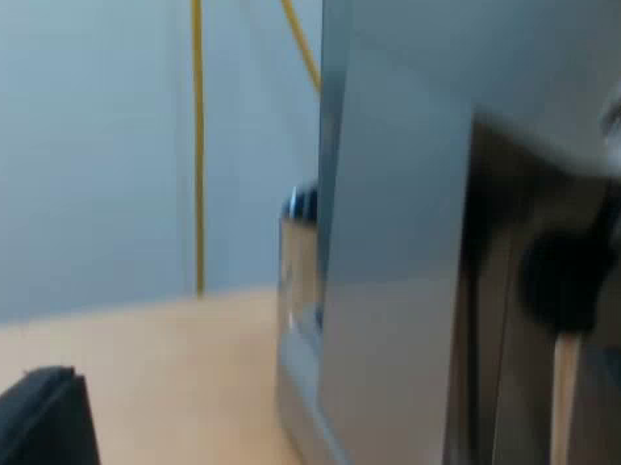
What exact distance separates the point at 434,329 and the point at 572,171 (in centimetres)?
8.0

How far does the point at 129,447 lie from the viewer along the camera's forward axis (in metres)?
0.41

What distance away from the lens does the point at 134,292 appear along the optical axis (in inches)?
41.65

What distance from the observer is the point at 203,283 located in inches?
42.70

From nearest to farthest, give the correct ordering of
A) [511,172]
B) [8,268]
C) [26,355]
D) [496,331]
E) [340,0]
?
[511,172], [496,331], [340,0], [26,355], [8,268]

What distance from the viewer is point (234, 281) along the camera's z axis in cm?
109.5

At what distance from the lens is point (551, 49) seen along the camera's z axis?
184 millimetres

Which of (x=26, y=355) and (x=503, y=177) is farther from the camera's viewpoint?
(x=26, y=355)

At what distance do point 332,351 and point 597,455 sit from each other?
9.35 inches

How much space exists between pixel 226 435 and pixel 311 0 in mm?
693

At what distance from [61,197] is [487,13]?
2.778 ft

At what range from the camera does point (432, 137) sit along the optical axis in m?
0.24

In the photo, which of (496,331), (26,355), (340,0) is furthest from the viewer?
(26,355)

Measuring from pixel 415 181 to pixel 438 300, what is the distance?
3.9 cm

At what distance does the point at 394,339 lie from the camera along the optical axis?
282mm

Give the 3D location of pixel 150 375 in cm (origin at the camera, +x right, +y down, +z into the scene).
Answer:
(-9.4, 8.4, 47.2)

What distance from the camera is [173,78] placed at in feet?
3.17

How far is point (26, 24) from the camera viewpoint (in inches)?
35.15

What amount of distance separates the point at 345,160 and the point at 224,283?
79.6 cm

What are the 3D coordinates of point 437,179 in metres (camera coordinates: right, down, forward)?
(0.039, -0.016, 0.242)

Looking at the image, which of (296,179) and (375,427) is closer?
(375,427)

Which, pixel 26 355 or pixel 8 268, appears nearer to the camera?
pixel 26 355

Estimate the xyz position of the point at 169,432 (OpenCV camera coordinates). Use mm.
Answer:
(-75, 107, 425)
